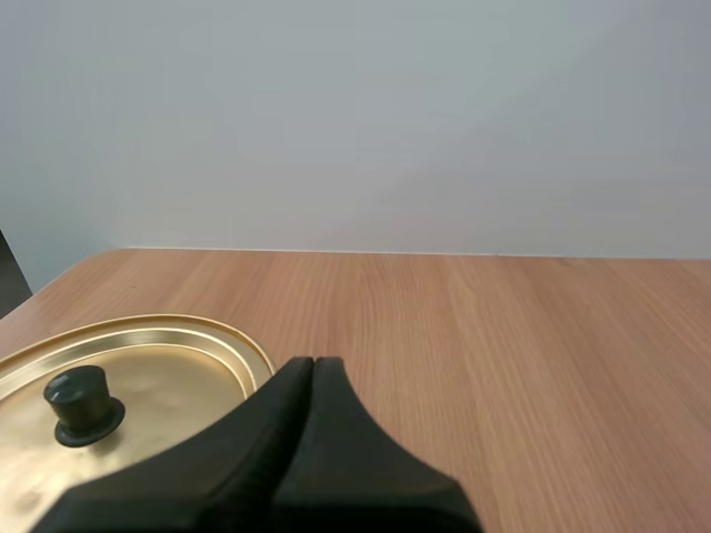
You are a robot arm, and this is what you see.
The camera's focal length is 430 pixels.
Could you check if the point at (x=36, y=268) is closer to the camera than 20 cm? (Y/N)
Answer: N
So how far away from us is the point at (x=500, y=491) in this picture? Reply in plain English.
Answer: 24.3 cm.
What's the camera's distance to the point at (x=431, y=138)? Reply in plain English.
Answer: Maybe 43.6 cm.
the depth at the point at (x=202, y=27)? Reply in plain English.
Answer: Its depth is about 39.2 cm.
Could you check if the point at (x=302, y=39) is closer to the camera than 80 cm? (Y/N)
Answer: Y
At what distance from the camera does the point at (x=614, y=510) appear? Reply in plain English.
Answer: 23.3 cm, roughly.
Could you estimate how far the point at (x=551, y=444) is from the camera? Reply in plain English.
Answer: Looks like 27.0 cm.
